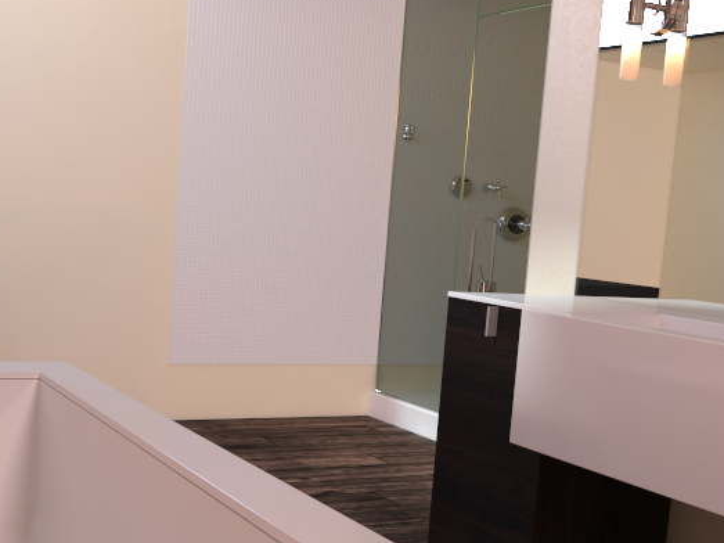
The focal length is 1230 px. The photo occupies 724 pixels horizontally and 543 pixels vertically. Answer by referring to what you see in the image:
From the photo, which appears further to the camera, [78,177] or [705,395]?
[78,177]

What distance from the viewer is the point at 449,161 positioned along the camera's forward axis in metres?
5.59

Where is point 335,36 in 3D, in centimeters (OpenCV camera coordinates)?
(-12, -110, 590)

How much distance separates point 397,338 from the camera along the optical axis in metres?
5.95

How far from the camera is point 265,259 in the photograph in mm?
5814

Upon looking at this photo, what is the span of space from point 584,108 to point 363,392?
131 inches

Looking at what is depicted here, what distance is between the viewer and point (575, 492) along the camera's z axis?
2487mm

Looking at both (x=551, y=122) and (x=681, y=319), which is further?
(x=551, y=122)

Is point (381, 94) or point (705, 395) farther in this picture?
point (381, 94)

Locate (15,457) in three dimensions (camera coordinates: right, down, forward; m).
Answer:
(-0.68, 0.37, 2.44)

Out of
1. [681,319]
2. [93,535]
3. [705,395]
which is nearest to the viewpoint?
[705,395]

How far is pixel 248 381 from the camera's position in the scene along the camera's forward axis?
5839 mm

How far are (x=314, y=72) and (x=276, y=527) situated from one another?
4648mm

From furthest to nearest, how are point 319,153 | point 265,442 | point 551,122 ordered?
point 319,153 → point 265,442 → point 551,122

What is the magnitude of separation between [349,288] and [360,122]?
2.63ft

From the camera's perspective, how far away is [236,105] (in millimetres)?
5700

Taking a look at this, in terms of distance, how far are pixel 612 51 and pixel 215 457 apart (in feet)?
5.23

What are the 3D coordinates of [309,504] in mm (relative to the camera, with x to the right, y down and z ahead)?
(-64, 285, 1491)

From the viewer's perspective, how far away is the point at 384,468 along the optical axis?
4866 mm

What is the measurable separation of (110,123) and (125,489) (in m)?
3.74

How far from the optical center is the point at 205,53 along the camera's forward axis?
5.62 m

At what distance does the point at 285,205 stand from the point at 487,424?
11.0 ft

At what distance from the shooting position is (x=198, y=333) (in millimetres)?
5698
